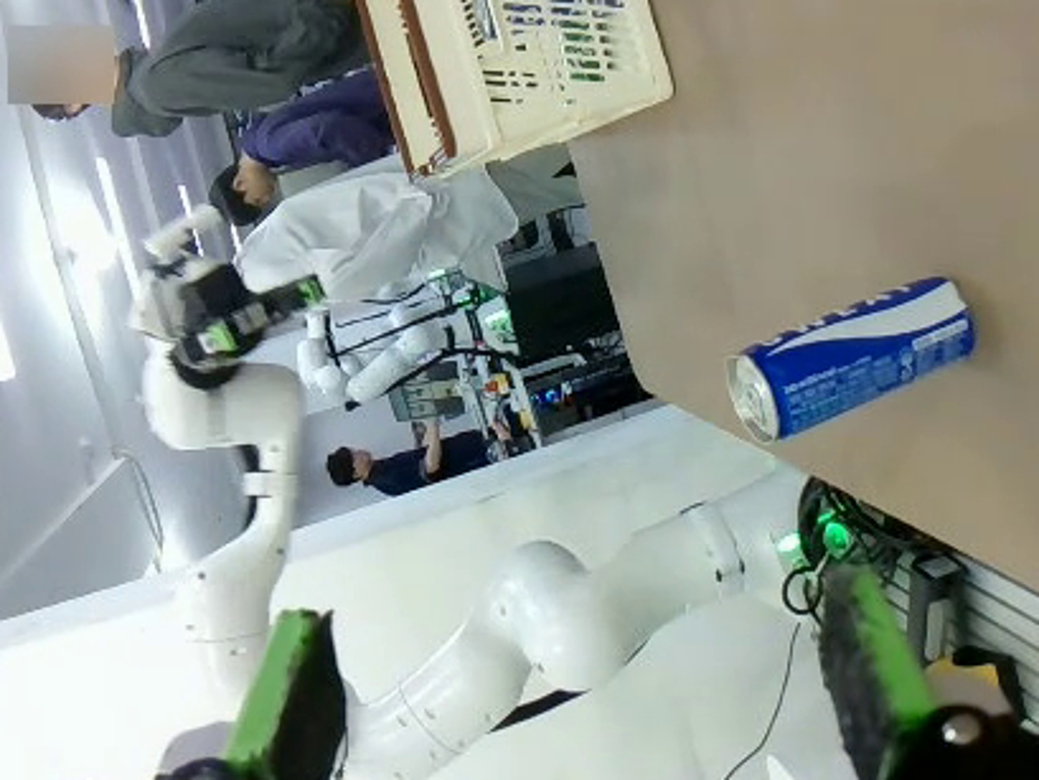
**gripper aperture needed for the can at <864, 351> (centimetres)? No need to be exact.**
5 centimetres

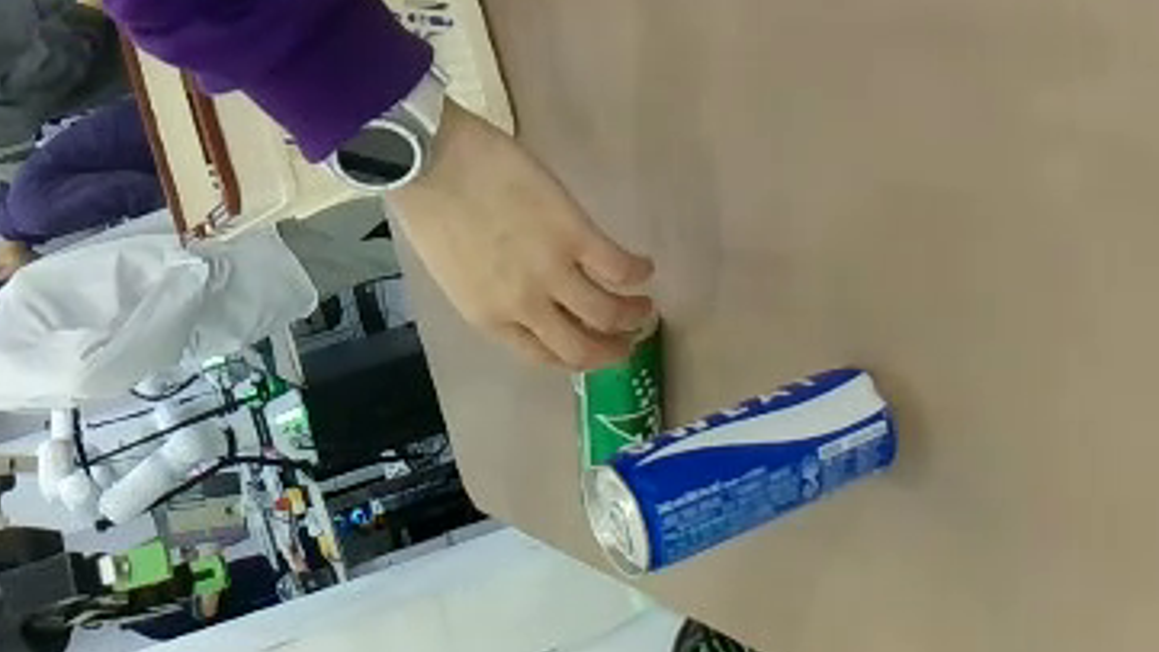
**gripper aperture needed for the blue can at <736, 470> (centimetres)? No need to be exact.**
5 centimetres

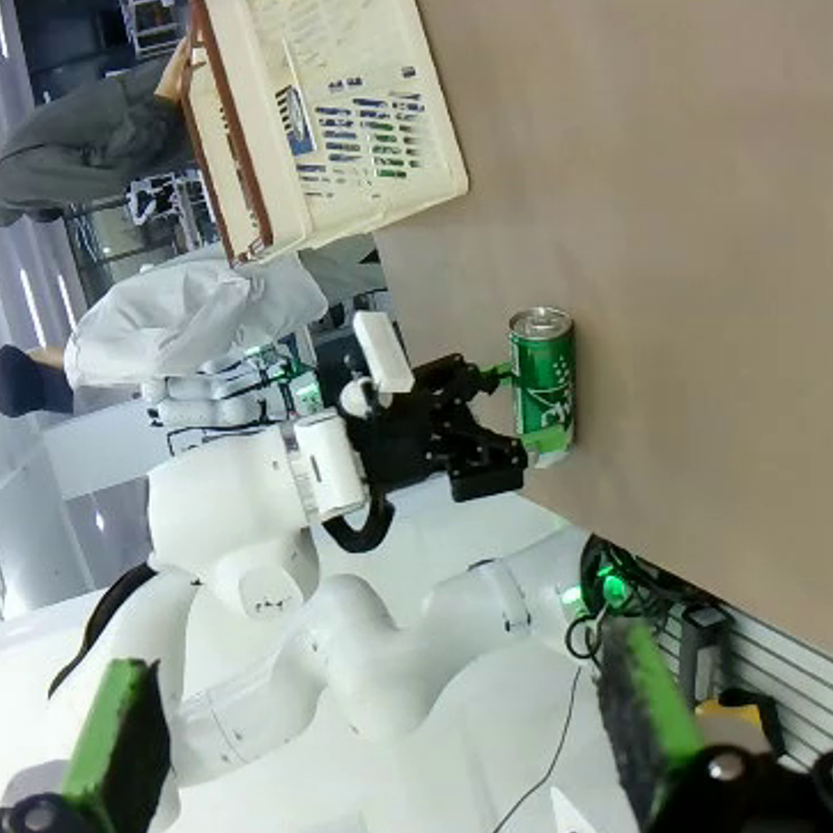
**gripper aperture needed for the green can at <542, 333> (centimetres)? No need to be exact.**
5 centimetres

